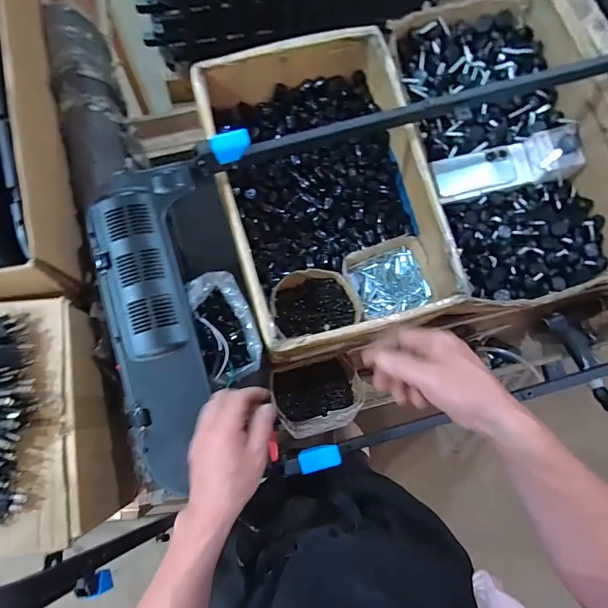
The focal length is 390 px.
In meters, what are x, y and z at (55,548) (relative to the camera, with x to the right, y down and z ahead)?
(-0.333, 0.329, 0.450)

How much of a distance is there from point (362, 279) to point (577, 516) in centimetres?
53.7

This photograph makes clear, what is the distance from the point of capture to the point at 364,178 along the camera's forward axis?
0.820 metres

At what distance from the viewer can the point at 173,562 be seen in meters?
0.349

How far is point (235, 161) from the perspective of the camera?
2.090ft

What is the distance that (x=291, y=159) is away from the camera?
33.37 inches

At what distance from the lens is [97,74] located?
714 mm

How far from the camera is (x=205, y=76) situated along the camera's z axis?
0.734 meters

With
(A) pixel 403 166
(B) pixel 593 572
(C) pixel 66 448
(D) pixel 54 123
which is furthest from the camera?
(A) pixel 403 166

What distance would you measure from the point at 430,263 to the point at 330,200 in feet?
0.777

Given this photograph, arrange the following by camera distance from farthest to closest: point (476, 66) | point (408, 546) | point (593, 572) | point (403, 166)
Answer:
point (476, 66) > point (403, 166) > point (408, 546) > point (593, 572)

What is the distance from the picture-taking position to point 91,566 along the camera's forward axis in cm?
49.3

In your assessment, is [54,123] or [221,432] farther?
[54,123]

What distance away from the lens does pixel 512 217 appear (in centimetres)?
84.7

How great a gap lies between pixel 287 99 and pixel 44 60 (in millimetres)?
432

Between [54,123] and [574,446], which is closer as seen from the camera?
[54,123]

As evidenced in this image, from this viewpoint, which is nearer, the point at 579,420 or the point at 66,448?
the point at 66,448

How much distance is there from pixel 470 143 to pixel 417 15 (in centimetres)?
26.1

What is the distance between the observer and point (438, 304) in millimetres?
654

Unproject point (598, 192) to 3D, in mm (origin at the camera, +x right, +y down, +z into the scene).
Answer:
(566, -200, 835)

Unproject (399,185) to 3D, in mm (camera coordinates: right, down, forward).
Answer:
(181, -219, 823)

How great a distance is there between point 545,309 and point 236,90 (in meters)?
0.806

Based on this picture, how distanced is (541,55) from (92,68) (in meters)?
0.866
